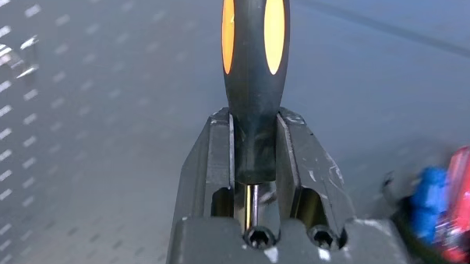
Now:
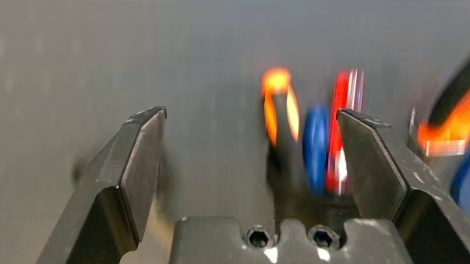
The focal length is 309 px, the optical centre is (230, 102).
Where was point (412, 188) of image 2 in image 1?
on the gripper
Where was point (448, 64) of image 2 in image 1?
out of view
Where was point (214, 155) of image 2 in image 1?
hidden
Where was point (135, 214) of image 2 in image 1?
on the gripper
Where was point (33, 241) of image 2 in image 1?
[112, 213]
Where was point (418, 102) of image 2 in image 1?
out of view
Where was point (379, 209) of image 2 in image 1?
on the gripper
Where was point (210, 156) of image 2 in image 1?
hidden
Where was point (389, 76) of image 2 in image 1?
out of view
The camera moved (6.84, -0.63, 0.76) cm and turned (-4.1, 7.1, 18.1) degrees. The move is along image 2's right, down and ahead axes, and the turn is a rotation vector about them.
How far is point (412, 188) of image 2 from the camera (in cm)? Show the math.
Match in image 1: it moves with the camera, so can't triangulate
Depth by eye ≈ 7.8 cm
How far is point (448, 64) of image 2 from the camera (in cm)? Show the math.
Match in image 1: out of view, so can't triangulate
Depth by eye ≈ 27.9 cm
